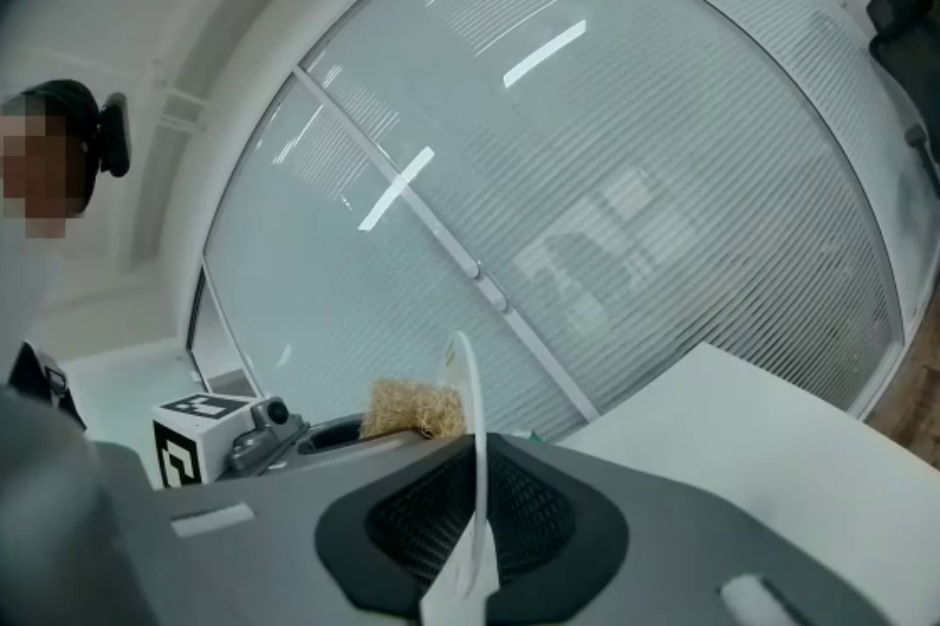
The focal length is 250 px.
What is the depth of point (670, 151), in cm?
42.2
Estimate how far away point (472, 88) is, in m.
0.509
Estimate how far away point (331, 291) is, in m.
0.698
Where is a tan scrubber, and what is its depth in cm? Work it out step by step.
Location: (402, 405)
Endpoints: (413, 381), (413, 428)
Size in the image = 428 - 381 = 47 px
Real size ≈ 2.8 cm
Depth = focal length * real size / size in the image = 250 * 2.8 / 47 = 14.9 cm
